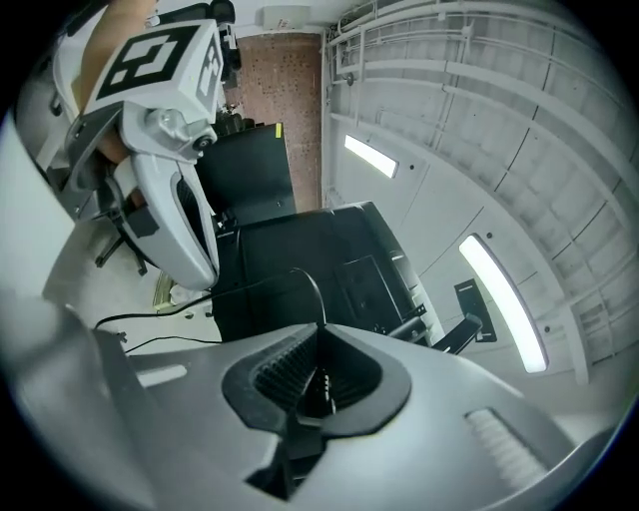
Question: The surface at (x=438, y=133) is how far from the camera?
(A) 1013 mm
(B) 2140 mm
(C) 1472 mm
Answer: (A)

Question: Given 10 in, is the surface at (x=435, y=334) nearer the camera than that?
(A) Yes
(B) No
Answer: (B)

